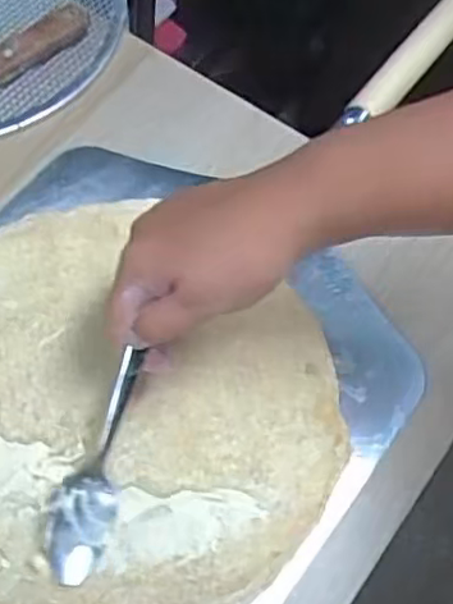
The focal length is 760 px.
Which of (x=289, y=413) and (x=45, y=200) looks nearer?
(x=289, y=413)

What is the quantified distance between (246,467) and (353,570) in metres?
0.086

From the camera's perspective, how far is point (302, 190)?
362 mm

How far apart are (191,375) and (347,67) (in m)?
1.218

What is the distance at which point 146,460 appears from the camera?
1.440 ft

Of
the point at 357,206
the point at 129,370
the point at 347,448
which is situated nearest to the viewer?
the point at 357,206

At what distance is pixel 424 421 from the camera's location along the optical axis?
49.0 centimetres

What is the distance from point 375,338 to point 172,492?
0.170 meters

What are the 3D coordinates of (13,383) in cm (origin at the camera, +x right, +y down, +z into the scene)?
(-12.9, 5.0, 45.3)

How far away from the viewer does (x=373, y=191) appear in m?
0.354

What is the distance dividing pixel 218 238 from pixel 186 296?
3.2cm

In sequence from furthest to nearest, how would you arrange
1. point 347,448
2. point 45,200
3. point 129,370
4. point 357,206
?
point 45,200 > point 347,448 > point 129,370 > point 357,206

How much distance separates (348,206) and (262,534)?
0.193m

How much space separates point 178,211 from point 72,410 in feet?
0.476

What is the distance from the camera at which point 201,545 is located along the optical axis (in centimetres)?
42.0

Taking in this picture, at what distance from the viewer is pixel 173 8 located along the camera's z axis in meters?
1.345

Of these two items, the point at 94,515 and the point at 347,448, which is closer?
the point at 94,515

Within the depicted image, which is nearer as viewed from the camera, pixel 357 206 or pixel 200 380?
pixel 357 206

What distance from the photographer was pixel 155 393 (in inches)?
18.14

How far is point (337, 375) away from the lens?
0.485 metres

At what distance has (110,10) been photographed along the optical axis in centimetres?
63.6

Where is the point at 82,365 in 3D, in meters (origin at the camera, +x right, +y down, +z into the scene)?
(-0.089, 0.040, 0.465)

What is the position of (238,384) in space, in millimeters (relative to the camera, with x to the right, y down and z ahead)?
(7, 52, 469)
